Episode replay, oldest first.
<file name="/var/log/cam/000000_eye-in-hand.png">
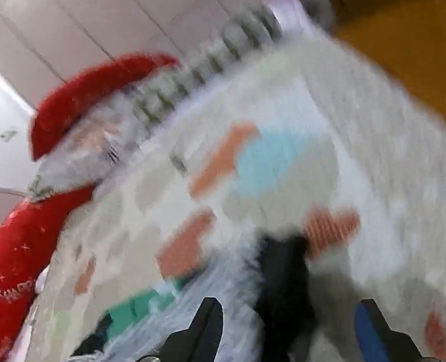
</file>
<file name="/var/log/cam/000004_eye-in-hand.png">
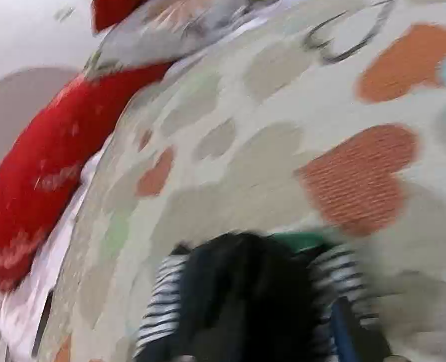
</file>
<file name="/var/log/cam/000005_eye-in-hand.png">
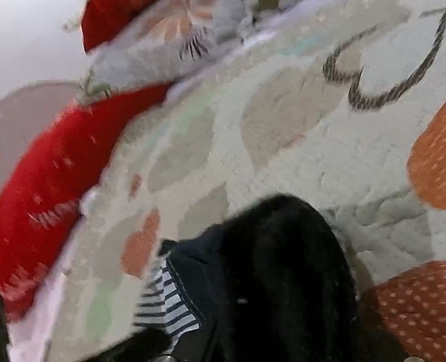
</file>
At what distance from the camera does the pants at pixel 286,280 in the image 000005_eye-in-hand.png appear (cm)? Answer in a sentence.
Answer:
The distance between the lens and the pants at pixel 286,280 in the image 000005_eye-in-hand.png is 10.7 centimeters.
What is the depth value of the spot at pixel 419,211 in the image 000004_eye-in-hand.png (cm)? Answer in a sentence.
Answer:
The camera sees the spot at pixel 419,211 in the image 000004_eye-in-hand.png at a depth of 14.7 centimeters.
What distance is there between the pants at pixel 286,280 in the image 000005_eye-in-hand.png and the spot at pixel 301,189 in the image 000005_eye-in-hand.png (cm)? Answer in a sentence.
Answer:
The segment joining the pants at pixel 286,280 in the image 000005_eye-in-hand.png and the spot at pixel 301,189 in the image 000005_eye-in-hand.png has a length of 9.2 centimeters.
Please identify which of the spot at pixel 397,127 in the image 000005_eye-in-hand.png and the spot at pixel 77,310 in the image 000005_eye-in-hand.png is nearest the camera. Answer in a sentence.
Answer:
Comparing the spot at pixel 397,127 in the image 000005_eye-in-hand.png and the spot at pixel 77,310 in the image 000005_eye-in-hand.png, the smaller distance from the camera belongs to the spot at pixel 397,127 in the image 000005_eye-in-hand.png.
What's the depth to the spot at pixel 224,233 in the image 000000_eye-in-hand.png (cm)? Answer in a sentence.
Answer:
The distance from the camera to the spot at pixel 224,233 in the image 000000_eye-in-hand.png is 26.7 centimeters.
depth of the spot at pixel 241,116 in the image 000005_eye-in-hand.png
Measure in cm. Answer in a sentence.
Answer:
The distance between the lens and the spot at pixel 241,116 in the image 000005_eye-in-hand.png is 30.8 centimeters.
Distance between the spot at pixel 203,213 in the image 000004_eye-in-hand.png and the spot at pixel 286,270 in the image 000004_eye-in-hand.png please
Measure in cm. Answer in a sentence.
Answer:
Between the spot at pixel 203,213 in the image 000004_eye-in-hand.png and the spot at pixel 286,270 in the image 000004_eye-in-hand.png, the distance is 16.7 centimeters.
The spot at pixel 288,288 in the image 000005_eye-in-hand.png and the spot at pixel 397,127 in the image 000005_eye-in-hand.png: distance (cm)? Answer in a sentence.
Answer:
The estimated distance from the spot at pixel 397,127 in the image 000005_eye-in-hand.png to the spot at pixel 288,288 in the image 000005_eye-in-hand.png is 11.6 centimeters.
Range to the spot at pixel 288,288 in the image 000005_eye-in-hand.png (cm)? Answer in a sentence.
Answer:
From where the picture was taken, the spot at pixel 288,288 in the image 000005_eye-in-hand.png is about 10.5 centimeters away.
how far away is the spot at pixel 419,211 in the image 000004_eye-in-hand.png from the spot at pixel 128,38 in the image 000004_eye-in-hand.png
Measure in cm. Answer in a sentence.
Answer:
The spot at pixel 419,211 in the image 000004_eye-in-hand.png lies at a distance from the spot at pixel 128,38 in the image 000004_eye-in-hand.png of about 72.1 centimeters.
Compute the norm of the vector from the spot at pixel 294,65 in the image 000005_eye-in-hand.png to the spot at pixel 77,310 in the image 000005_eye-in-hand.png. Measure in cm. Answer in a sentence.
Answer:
distance from the spot at pixel 294,65 in the image 000005_eye-in-hand.png to the spot at pixel 77,310 in the image 000005_eye-in-hand.png is roughly 44.7 centimeters
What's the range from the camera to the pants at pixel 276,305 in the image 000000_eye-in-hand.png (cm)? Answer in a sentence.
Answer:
The distance between the camera and the pants at pixel 276,305 in the image 000000_eye-in-hand.png comes out to 15.3 centimeters.
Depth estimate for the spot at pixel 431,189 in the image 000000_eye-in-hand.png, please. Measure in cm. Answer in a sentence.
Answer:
The photo places the spot at pixel 431,189 in the image 000000_eye-in-hand.png at a depth of 15.9 centimeters.
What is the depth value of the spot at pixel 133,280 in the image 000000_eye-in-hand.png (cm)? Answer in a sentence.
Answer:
From the lens, the spot at pixel 133,280 in the image 000000_eye-in-hand.png is about 34.7 centimeters away.
